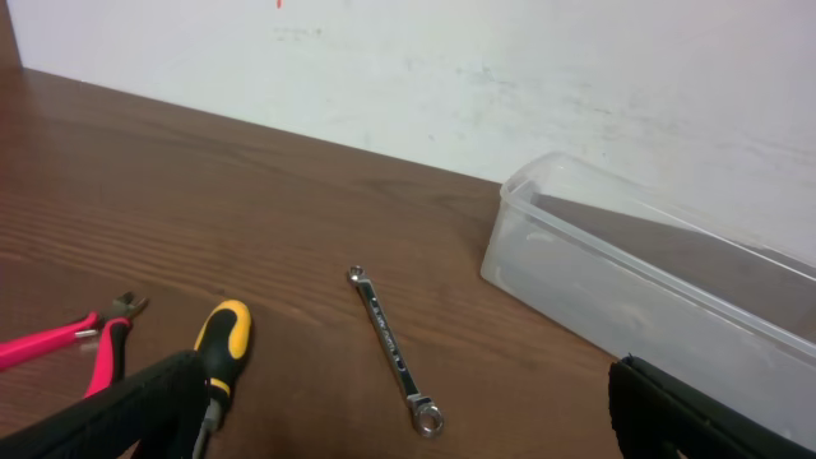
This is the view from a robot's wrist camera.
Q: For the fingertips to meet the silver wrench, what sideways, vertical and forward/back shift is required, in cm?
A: 1.2cm to the right; 15.9cm down; 11.7cm forward
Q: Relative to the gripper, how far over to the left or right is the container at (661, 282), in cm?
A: 18.9cm to the right
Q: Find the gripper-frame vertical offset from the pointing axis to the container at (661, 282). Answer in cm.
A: 10.0cm down
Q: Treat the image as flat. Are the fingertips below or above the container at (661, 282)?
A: below
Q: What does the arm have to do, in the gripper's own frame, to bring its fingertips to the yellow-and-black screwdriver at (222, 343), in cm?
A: 11.5cm to the left; 10.1cm down; 12.5cm forward
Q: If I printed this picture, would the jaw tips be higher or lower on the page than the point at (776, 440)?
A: higher
